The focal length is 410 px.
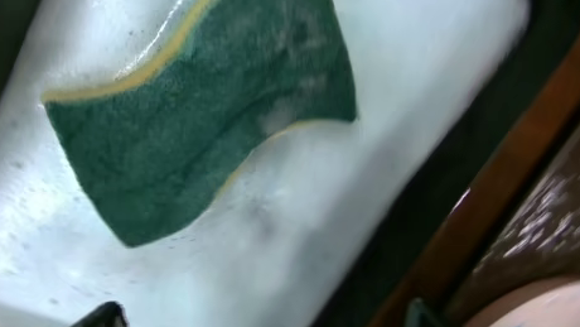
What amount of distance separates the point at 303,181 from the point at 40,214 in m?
0.119

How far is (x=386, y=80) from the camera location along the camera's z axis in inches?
7.60

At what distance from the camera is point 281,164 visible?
7.60 inches

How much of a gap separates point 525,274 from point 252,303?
0.575 ft

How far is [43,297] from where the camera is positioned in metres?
0.183

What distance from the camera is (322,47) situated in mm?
177

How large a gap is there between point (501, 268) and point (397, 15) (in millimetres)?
169

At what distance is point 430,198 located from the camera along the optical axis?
22.2cm

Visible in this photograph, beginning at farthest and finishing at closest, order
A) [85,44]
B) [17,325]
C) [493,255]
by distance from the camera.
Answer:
[493,255], [17,325], [85,44]

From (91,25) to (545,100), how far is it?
0.227 metres

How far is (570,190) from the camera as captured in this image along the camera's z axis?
251mm

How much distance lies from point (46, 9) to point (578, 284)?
334 millimetres

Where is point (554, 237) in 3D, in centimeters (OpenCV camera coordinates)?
(16.3, 4.6, 25.9)

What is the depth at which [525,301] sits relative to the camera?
263mm

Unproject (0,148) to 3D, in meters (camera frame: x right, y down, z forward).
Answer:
(-0.117, -0.006, 0.158)

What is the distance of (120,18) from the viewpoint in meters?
0.157

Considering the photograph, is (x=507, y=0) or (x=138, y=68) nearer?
(x=138, y=68)

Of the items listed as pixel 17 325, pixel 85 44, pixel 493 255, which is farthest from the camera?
pixel 493 255

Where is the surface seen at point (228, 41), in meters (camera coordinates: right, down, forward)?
(-0.024, -0.048, 0.163)

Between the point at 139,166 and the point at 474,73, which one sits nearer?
the point at 139,166

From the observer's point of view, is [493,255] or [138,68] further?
[493,255]

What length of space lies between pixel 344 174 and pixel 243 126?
0.190ft

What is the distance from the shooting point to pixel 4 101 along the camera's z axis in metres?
0.156
